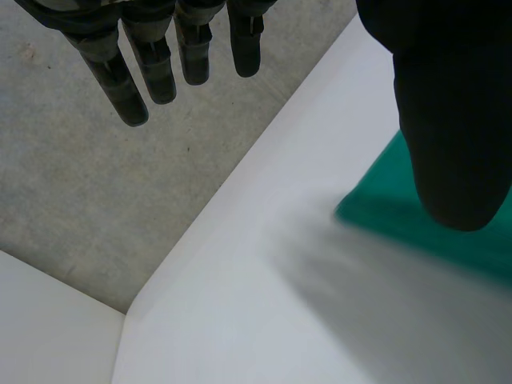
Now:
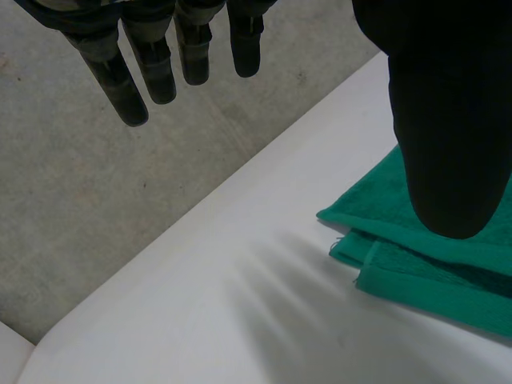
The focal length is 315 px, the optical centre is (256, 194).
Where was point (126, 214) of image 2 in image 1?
[176, 181]
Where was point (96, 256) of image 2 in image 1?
[158, 226]
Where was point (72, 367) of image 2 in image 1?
[164, 321]
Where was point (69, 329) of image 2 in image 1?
[151, 294]
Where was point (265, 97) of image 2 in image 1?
[289, 31]
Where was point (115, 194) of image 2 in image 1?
[162, 163]
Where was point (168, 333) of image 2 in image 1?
[249, 269]
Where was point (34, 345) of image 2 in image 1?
[124, 314]
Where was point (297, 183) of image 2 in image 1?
[347, 102]
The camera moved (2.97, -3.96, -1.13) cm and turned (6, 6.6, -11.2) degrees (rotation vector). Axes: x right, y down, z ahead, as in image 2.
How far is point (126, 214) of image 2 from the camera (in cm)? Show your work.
In image 1: (176, 181)
Lens distortion: small
Without the rotation = (176, 181) rotated by (-6, -6.6, 11.2) degrees = (137, 194)
Shift in y = 194 - 214 = -20 px
Pixels from centre = 194 - 194 = 0 px
Depth = (focal length · move down - pixels from centre · move ahead) / shift = (315 · (-3.96) - 0 · (-1.13)) / (-20) = (-1247.4 - 0) / (-20) = -1247.4 / (-20) = 62.4 cm
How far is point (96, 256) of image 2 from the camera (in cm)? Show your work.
In image 1: (158, 226)
Lens distortion: small
Without the rotation = (158, 226) rotated by (-6, -6.6, 11.2) degrees = (107, 237)
Shift in y = 237 - 256 = -19 px
Pixels from centre = 237 - 194 = 43 px
Depth = (focal length · move down - pixels from centre · move ahead) / shift = (315 · (-3.96) - 43 · (-1.13)) / (-19) = (-1247.4 - (-48.59)) / (-19) = -1198.81 / (-19) = 63.1 cm
